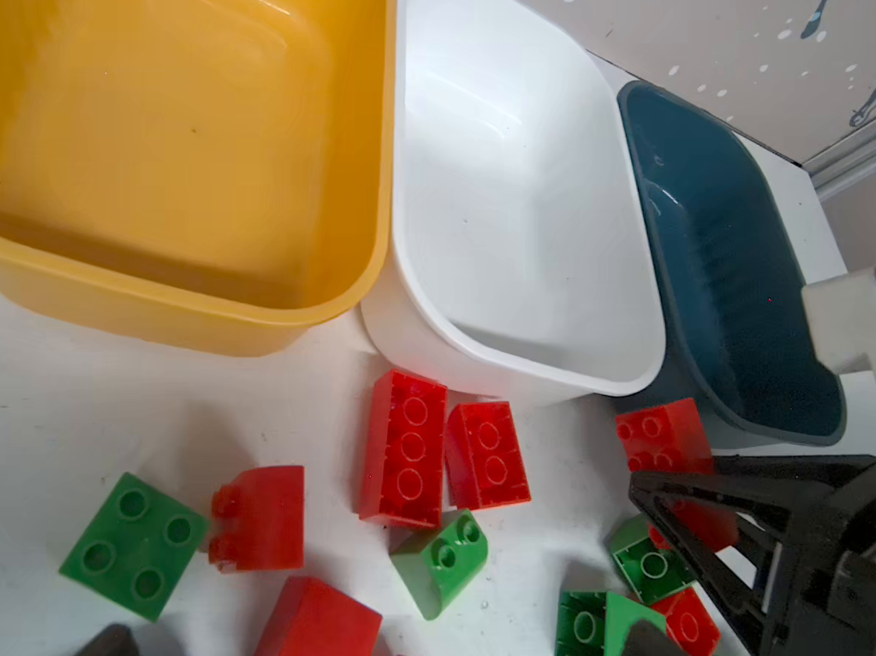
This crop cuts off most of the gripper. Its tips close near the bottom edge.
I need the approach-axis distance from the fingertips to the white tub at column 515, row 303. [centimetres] 23.6 cm.
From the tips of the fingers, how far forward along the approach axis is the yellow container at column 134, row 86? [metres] 0.221 m.
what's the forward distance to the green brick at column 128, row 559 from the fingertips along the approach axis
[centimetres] 5.0 cm.
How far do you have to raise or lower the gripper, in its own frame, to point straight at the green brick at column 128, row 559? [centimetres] 3.2 cm down.
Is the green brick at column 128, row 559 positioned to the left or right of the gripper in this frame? Left.
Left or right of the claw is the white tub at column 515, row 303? Right.
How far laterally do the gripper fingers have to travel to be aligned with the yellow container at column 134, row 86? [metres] 0.118 m to the left.
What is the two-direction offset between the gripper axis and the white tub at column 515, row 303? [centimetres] 9.2 cm to the right, then 2.5 cm down.
